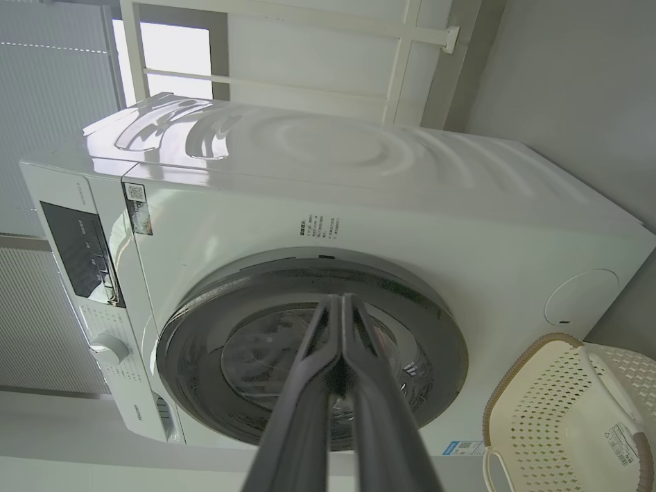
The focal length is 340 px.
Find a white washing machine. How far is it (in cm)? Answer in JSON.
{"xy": [227, 209], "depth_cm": 40.5}
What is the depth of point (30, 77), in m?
1.132
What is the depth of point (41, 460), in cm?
173.3
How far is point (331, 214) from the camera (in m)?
0.408
